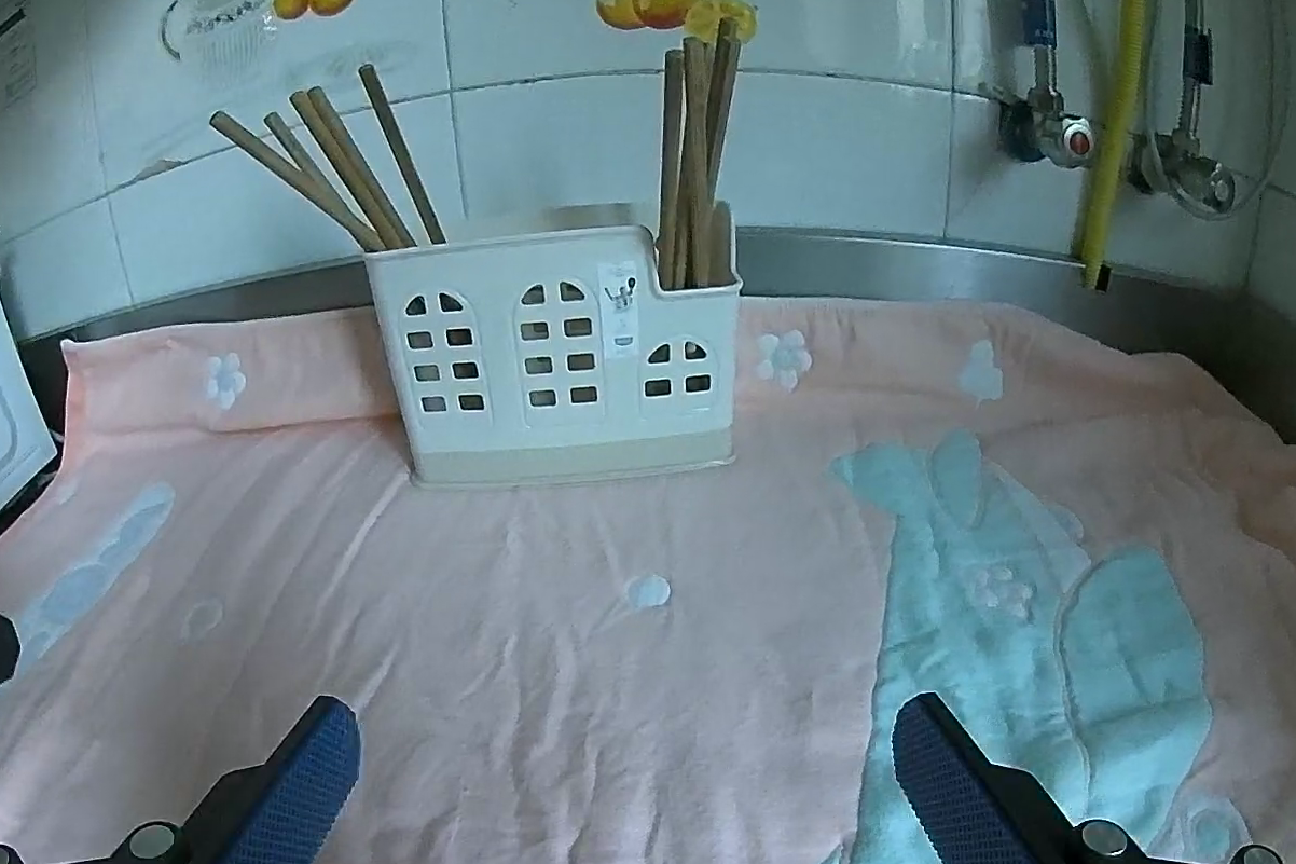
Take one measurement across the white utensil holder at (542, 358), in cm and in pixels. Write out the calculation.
Physical size: about 18.9 cm
Edge pixels: (390, 369), (735, 326)
Size in the image = sqrt((735 - 390)^2 + (369 - 326)^2) = 348 px
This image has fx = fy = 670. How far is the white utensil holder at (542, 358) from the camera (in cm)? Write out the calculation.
Distance from the camera = focal length * physical size / size in the image = 670 * 18.9 / 348 = 36.4 cm
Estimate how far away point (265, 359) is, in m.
0.442
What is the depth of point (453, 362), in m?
0.340
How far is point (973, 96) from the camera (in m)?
0.335
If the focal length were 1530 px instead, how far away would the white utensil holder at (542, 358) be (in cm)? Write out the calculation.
Distance from the camera = focal length * physical size / size in the image = 1530 * 18.9 / 348 = 83.1 cm
